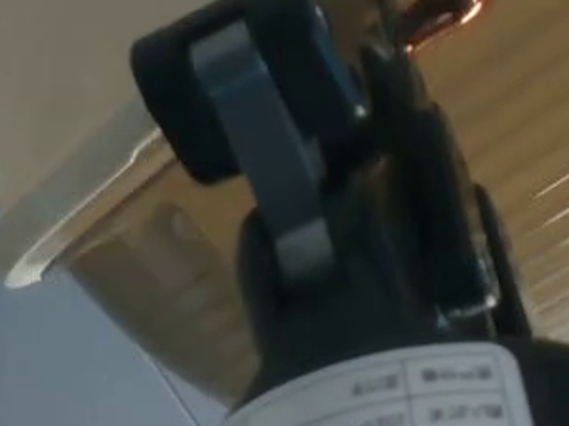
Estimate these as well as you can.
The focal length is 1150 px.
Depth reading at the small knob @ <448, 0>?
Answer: ~26.3 cm
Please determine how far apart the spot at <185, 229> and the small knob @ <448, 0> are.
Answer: ~9.9 cm
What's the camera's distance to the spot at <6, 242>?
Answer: ~32.4 cm
